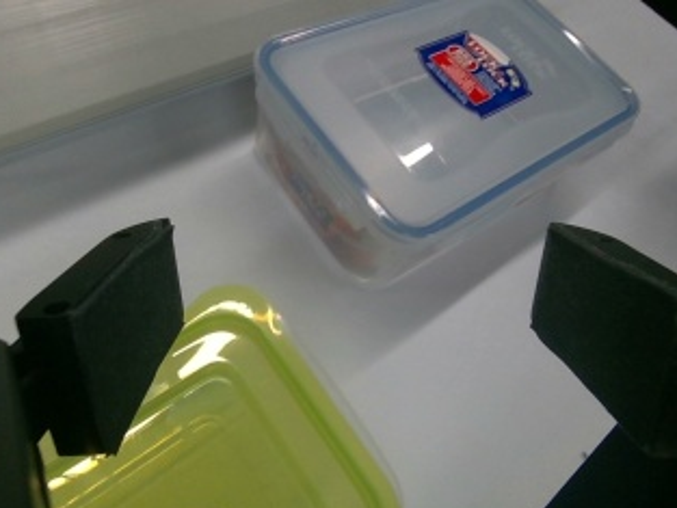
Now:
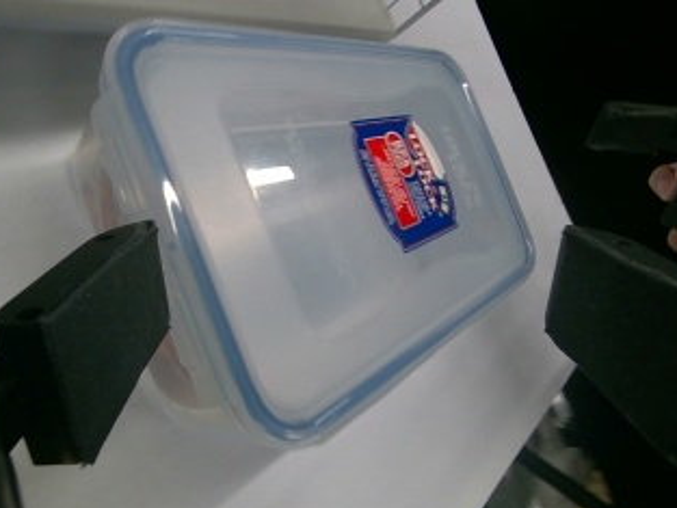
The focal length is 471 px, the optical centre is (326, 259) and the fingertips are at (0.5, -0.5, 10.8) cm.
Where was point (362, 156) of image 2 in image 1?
[429, 67]
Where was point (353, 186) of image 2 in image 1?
[429, 88]
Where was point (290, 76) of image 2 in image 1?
[365, 37]
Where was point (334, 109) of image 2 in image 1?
[401, 45]
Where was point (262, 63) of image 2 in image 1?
[345, 36]
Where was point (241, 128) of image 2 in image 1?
[341, 77]
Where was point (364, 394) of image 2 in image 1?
[477, 205]
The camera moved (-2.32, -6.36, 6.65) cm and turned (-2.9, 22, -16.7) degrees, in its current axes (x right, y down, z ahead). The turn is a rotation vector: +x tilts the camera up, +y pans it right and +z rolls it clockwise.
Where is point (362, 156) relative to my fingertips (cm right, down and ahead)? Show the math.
Same point in image 1: (429, 67)
Lens distortion: small
Without the rotation = (429, 67) rotated by (2.9, -22, 16.7) degrees = (303, 57)
Shift in y = 57 - 156 = -99 px
Pixels from centre = 57 - 259 = -202 px
Depth = (focal length * move down - pixels from centre * move ahead) / shift = (471 * (-6.36) - (-202) * 6.65) / (-99) = (-2995.56 - (-1343.3)) / (-99) = -1652.26 / (-99) = 16.7 cm
Right of the camera = (x - centre x) * depth / focal length = (362 - 326) * 16.7 / 471 = 1.3 cm
Down from the camera = (y - centre y) * depth / focal length = (156 - 259) * 16.7 / 471 = -3.7 cm
From the fingertips = (right, down, depth) - fingertips = (1.3, -3.7, 16.7) - (0.5, -0.5, 10.8) = (0.8, -3.2, 5.9) cm
Between the fingers? no
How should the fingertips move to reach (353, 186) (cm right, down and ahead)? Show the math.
Same point in image 1: (429, 88)
Lens distortion: small
Without the rotation = (429, 88) rotated by (2.9, -22, 16.7) degrees = (297, 76)
Shift in y = 76 - 186 = -110 px
Pixels from centre = 76 - 259 = -183 px
Depth = (focal length * move down - pixels from centre * move ahead) / shift = (471 * (-6.36) - (-183) * 6.65) / (-110) = (-2995.56 - (-1216.95)) / (-110) = -1778.61 / (-110) = 16.2 cm
Right of the camera = (x - centre x) * depth / focal length = (353 - 326) * 16.2 / 471 = 0.9 cm
Down from the camera = (y - centre y) * depth / focal length = (186 - 259) * 16.2 / 471 = -2.5 cm
From the fingertips = (right, down, depth) - fingertips = (0.9, -2.5, 16.2) - (0.5, -0.5, 10.8) = (0.4, -2.0, 5.4) cm
Between the fingers? no
